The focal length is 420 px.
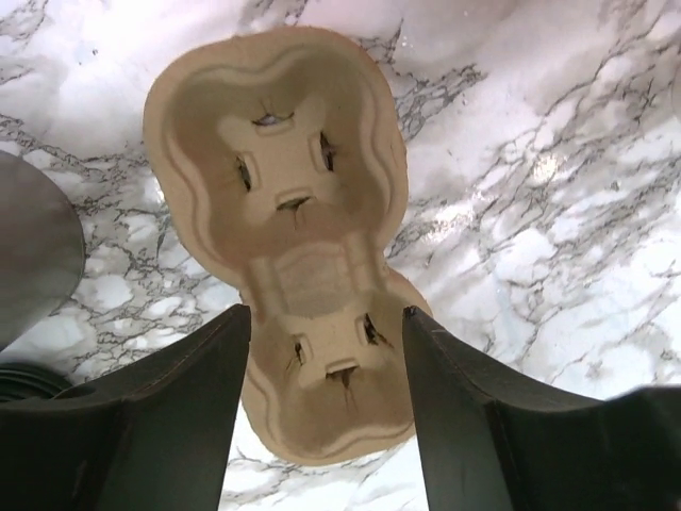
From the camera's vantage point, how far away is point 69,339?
0.257 m

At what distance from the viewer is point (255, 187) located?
0.220m

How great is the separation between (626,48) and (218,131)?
244mm

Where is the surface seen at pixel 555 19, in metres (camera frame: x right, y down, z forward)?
(0.123, -0.139, 0.238)

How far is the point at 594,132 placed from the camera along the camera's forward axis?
261 mm

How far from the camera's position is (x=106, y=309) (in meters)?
0.254

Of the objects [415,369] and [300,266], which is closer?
[415,369]

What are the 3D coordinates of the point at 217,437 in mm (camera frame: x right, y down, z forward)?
(-32, 45, 107)

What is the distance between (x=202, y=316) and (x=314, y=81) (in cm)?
16.1

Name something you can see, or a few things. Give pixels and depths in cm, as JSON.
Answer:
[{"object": "carrier", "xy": [282, 203], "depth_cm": 22.4}]

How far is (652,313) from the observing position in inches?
12.19

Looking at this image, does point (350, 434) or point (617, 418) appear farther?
point (350, 434)

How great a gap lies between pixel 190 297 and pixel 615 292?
0.967 feet

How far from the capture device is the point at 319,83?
178mm

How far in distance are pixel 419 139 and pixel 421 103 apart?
20 millimetres

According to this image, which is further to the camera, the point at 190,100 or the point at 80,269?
the point at 80,269

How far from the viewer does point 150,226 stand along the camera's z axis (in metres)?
0.243

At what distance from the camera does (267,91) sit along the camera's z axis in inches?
7.04
